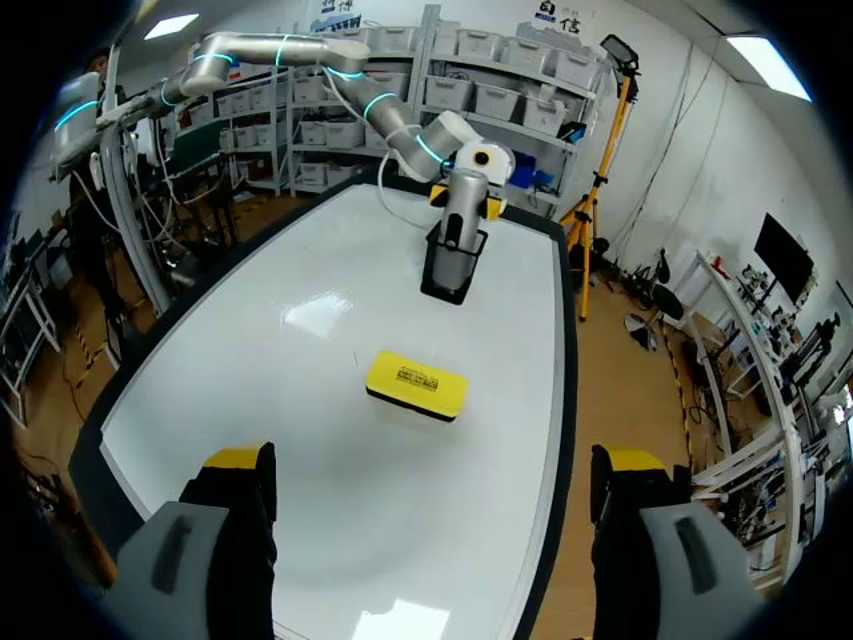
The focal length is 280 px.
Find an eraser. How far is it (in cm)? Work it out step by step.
Location: (415, 386)
Edges: (369, 370), (463, 401)
Span in the image = √((463 − 369)² + (401 − 370)²) = 99 px
Real span ≈ 10.9 cm
Distance = focal length × real span ÷ span in the image = 280 × 10.9 ÷ 99 = 30.8 cm
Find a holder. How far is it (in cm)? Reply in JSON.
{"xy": [451, 268], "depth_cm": 39.2}
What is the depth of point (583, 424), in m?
1.21
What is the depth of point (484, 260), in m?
0.54
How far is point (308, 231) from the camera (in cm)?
52.7
